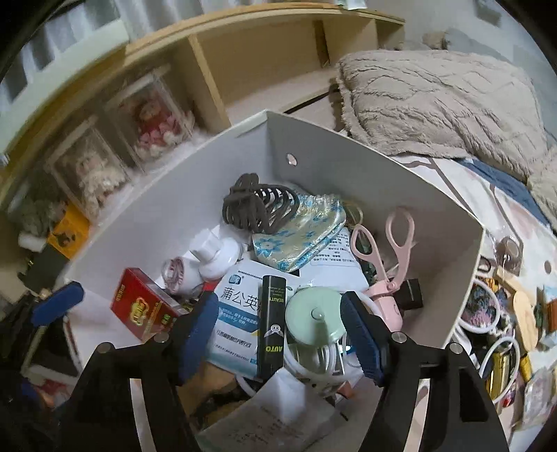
Question: Quick one: depth of the mint green round lid near column 314, row 319?
Answer: 5.8 in

Question: Is the surface at column 304, row 243 nearer to the point the photo was taken from than the beige fluffy pillow near column 435, row 101?
Answer: Yep

Question: Give me the direct distance from the black tube near column 271, row 327 to the mint green round lid near column 314, row 319.
Answer: 1.3 in

Question: Would you say the white container near column 383, row 180 lies more than 10 in from where the camera is?
Answer: Nope

Question: What is the depth value of the black tube near column 271, row 327?
Answer: 5.7 in

Question: What's the depth of the blue floral pouch near column 298, row 240 in this frame?
Answer: 7.9 in

